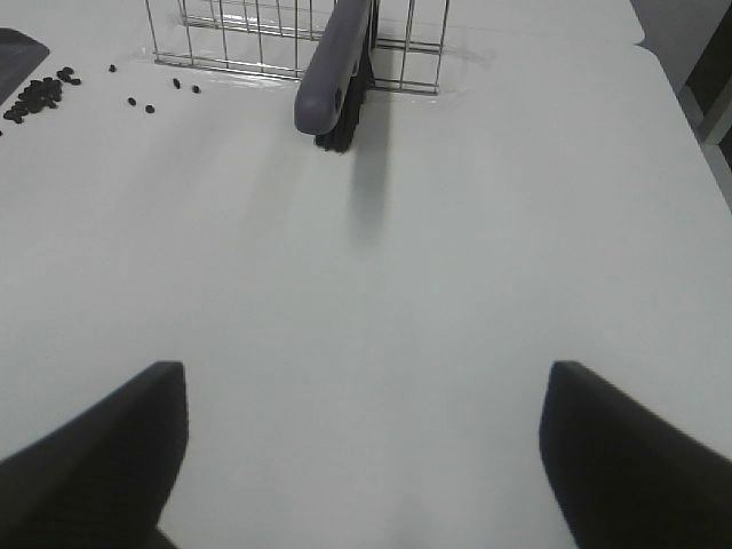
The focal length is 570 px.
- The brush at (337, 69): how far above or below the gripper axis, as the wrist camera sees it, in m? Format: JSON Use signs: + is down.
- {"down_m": -0.052}
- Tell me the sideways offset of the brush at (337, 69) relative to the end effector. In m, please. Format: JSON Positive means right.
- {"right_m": -0.012}
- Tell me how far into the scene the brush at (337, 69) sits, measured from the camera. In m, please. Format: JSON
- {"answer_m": 0.376}
